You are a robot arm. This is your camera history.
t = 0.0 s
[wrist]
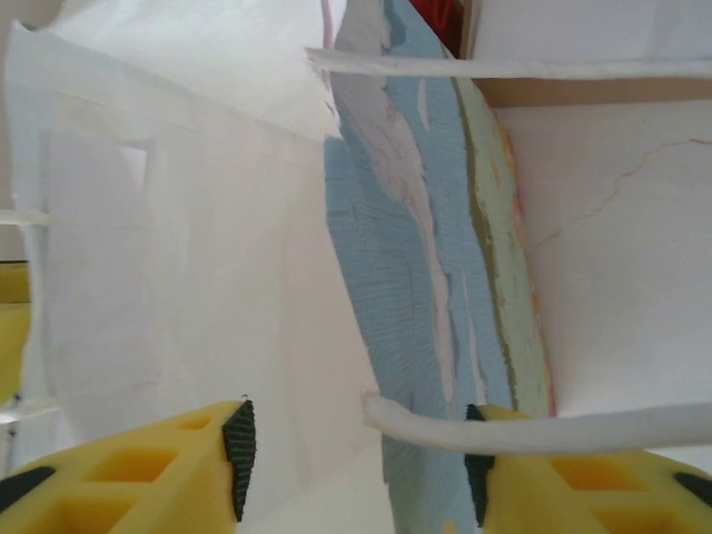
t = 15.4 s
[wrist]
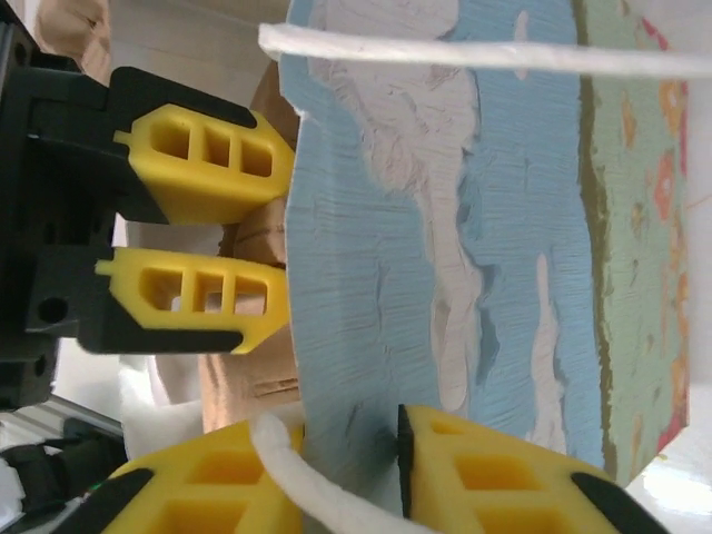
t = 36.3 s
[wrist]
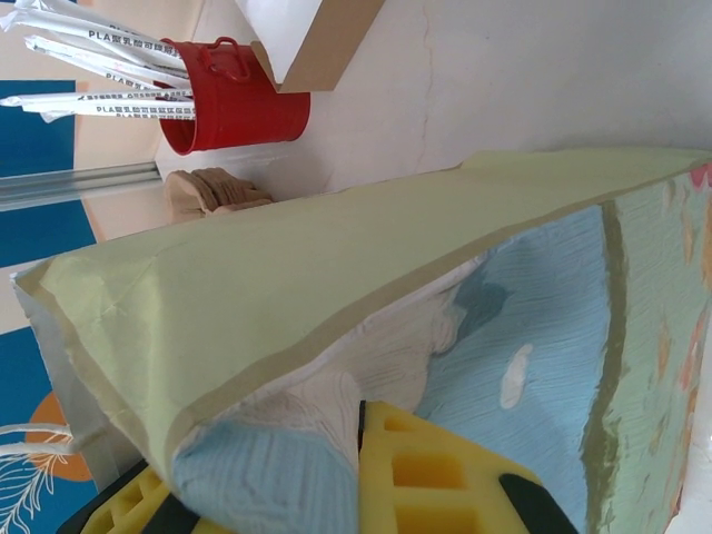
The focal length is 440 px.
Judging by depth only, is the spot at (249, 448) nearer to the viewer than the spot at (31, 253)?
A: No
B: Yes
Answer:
B
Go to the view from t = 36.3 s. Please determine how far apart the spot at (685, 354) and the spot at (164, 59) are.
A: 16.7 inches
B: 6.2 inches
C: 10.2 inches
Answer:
A
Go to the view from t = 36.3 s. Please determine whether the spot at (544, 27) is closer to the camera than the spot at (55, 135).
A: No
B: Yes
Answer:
B
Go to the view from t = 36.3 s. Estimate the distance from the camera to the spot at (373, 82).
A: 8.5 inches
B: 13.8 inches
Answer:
B
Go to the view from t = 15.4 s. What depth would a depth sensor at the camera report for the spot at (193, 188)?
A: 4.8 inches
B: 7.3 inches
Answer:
A
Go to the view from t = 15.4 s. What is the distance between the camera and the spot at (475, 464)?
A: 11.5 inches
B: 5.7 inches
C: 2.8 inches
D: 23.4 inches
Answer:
C
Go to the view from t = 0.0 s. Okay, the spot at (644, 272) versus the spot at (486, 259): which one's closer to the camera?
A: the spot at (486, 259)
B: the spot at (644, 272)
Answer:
A
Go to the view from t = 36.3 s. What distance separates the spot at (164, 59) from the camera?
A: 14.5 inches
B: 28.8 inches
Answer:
A
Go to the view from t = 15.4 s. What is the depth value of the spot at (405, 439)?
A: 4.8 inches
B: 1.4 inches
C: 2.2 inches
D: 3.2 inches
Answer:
D
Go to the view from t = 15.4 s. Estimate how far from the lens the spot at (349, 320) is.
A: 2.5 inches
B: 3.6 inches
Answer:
B
